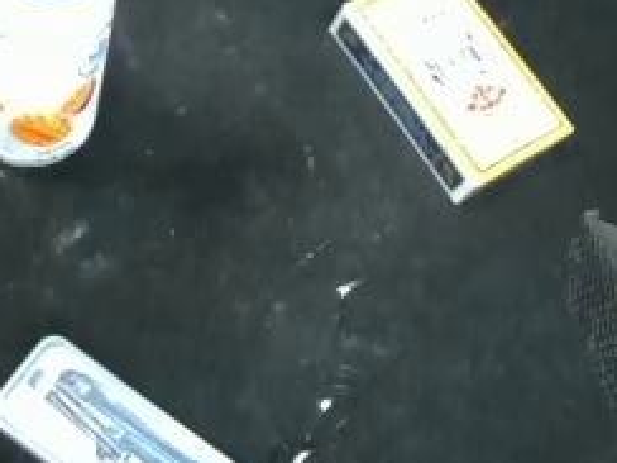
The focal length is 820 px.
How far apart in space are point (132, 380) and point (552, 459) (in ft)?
0.54

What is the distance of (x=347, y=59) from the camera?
0.37m

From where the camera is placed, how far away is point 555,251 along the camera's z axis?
36.5 centimetres

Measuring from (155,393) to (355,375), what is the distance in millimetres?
76

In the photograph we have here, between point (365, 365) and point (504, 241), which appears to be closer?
point (365, 365)

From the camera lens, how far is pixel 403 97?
0.35 m

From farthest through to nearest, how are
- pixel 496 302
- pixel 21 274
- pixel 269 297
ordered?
pixel 496 302
pixel 269 297
pixel 21 274

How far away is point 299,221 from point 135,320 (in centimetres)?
7.9

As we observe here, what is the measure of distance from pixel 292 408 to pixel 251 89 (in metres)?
0.14

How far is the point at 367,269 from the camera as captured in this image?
32.9 centimetres

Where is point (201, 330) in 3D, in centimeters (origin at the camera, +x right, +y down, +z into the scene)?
(-4.0, 3.6, 29.5)

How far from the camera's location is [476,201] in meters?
0.36

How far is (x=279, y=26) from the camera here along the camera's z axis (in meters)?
0.36

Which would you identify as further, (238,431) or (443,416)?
(443,416)

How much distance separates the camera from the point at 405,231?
13.51 inches

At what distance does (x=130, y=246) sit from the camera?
0.981 ft

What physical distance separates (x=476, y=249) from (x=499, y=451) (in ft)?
0.27

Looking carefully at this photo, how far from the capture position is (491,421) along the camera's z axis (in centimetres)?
32.1

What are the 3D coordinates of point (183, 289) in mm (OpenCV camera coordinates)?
(-47, 22, 299)

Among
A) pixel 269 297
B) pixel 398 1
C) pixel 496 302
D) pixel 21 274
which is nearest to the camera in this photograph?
pixel 21 274

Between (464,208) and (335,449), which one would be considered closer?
(335,449)

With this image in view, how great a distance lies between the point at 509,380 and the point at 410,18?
15.9cm

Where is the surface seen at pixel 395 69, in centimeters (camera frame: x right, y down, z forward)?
(3.5, -6.7, 35.4)
